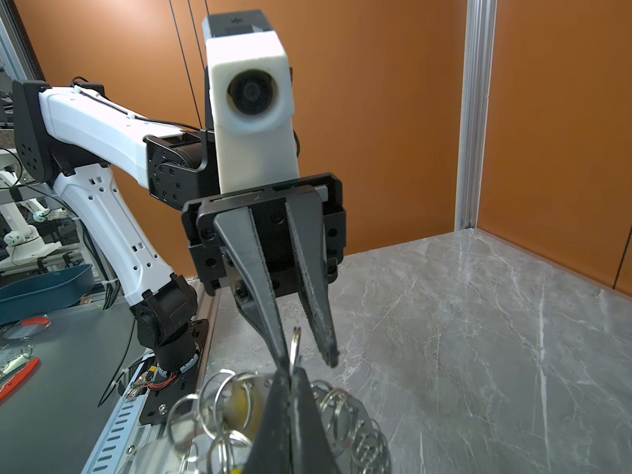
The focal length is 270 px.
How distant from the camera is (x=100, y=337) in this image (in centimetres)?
54.0

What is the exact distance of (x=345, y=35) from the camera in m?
0.61

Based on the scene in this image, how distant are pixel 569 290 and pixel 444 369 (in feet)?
1.02

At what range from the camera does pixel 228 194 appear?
155mm

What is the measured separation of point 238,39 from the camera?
100 millimetres

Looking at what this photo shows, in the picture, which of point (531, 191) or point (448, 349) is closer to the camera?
point (448, 349)

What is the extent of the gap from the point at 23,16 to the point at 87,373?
675mm

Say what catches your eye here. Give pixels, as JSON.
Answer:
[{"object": "keyring", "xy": [294, 344]}]

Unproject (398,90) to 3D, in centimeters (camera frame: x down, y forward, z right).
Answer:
(-34.7, 68.5, 20.4)

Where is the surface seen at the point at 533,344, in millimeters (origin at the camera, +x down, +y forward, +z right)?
(146, 429, 316)

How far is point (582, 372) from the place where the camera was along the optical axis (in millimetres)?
383

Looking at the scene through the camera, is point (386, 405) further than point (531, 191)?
No

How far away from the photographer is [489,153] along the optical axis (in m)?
0.74

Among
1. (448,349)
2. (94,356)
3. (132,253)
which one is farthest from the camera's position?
(94,356)

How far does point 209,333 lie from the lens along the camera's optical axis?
0.52 m

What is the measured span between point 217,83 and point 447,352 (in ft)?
1.50

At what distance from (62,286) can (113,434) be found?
0.49 metres

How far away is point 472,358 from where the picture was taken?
415 mm
